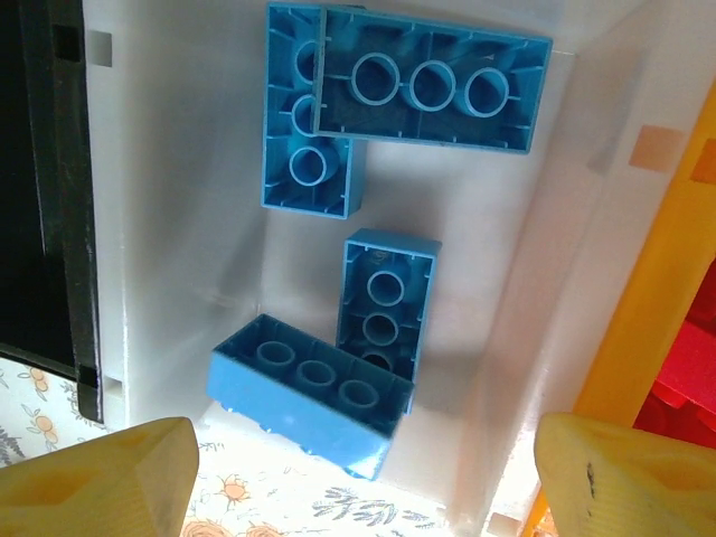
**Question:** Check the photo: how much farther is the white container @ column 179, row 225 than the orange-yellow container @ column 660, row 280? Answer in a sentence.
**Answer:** It's 4.9cm farther away.

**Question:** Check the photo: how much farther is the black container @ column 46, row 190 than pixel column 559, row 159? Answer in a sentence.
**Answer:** It's 8.0cm farther away.

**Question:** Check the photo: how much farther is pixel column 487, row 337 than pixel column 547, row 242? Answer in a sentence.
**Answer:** It's 5.6cm farther away.

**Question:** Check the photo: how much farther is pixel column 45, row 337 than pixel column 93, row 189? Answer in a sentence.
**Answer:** It's 8.5cm farther away.

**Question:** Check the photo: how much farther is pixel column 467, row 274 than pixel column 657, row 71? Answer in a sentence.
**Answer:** It's 9.5cm farther away.

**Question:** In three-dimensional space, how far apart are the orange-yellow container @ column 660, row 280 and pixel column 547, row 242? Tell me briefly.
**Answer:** Close to 3.7cm.

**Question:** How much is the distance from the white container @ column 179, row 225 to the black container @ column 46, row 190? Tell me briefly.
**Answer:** Straight line: 12.4cm.

